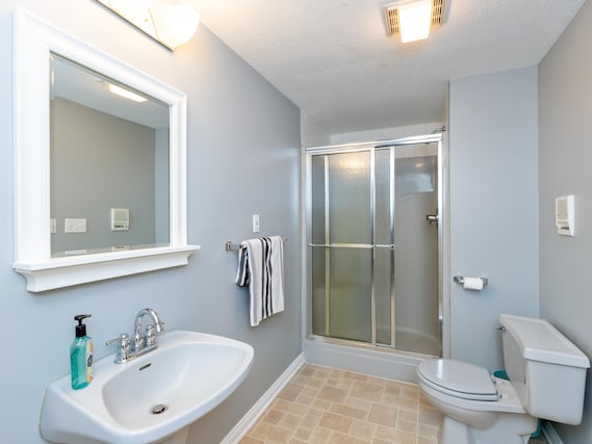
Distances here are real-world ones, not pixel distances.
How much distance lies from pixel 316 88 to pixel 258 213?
1.05 m

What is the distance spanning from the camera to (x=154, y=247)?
123 centimetres

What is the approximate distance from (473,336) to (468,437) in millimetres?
679

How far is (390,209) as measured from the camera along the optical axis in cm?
252

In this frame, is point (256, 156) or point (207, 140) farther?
point (256, 156)

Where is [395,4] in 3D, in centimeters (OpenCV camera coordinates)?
(45, -98, 132)

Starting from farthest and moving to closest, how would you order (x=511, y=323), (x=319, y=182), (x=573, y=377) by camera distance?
(x=319, y=182) > (x=511, y=323) > (x=573, y=377)

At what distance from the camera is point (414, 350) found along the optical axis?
244cm

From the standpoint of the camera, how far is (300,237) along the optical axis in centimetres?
262

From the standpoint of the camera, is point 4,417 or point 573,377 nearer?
point 4,417

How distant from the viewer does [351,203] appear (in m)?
2.68

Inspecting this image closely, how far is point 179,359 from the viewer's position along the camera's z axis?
120 cm

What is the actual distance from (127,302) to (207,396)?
0.50 meters

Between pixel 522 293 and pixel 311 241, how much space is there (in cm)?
159

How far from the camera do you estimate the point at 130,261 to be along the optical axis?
111 cm

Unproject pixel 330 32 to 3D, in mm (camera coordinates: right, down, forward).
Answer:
(180, -990, 1535)

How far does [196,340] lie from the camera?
1251mm

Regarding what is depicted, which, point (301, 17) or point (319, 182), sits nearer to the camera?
point (301, 17)

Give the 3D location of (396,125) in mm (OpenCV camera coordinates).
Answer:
(1056, -1011, 3059)

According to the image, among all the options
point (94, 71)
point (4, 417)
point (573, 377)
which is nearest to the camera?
point (4, 417)

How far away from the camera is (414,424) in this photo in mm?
1854

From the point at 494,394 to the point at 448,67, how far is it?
190 cm

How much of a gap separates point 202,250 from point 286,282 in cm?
105
